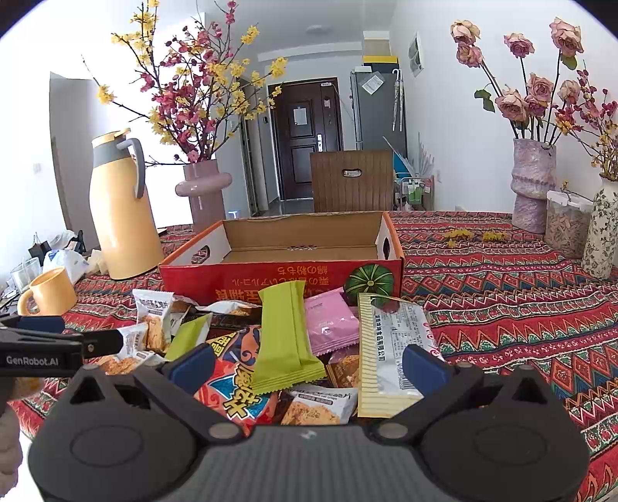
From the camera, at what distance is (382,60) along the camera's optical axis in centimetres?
244.6

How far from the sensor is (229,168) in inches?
119.56

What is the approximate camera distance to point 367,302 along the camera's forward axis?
0.299 m

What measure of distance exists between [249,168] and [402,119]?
2062 millimetres

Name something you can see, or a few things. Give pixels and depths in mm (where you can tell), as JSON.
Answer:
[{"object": "orange-blue chip bag", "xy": [240, 382], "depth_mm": 209}, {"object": "clear food jar", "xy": [568, 222]}, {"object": "wooden chair", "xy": [352, 180], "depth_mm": 1269}, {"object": "yellow-striped white packet", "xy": [386, 348], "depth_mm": 232}, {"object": "green bar", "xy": [284, 336], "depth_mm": 226}, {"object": "pink packet", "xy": [332, 324], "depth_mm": 263}]

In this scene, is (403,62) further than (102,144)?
Yes

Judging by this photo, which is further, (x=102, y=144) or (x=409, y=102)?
(x=409, y=102)

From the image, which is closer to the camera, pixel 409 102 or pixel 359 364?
pixel 359 364

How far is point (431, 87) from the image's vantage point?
1.579 meters

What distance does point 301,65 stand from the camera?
3624mm

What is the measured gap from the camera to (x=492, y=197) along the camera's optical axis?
3.404 feet

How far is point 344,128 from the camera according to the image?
4237 mm

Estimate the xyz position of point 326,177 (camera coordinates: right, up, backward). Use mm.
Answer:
(81, 474, -1290)

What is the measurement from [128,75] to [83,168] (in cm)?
133.9

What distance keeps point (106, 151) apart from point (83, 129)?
3.546 metres

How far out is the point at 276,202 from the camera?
4.570 m

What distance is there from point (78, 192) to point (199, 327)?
4.054 m

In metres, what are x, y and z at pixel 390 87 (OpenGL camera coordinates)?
(0.872, 2.061, -2.502)
